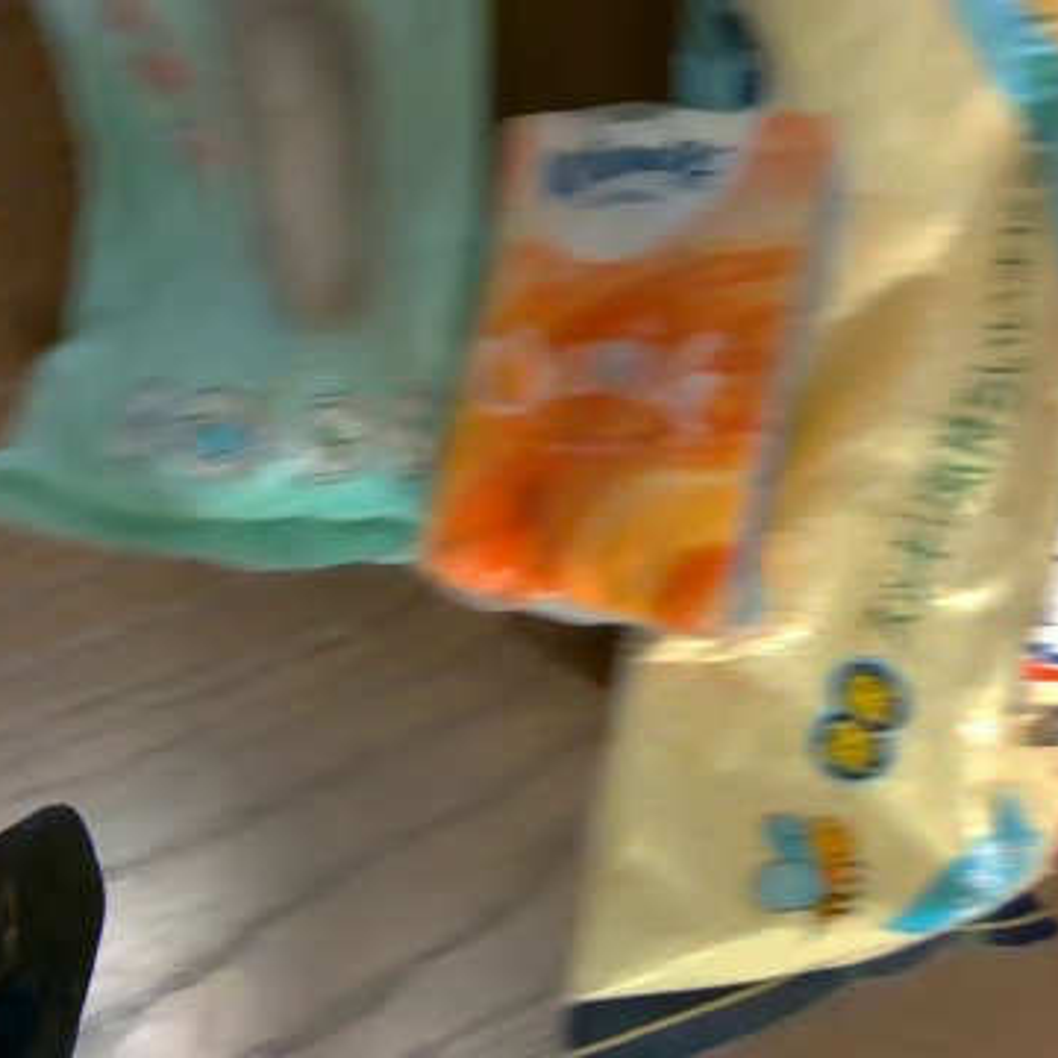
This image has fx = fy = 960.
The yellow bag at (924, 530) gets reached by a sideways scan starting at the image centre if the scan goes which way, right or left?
right
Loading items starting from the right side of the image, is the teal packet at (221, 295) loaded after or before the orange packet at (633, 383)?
after
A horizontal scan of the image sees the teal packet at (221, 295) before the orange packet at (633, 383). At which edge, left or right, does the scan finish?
right
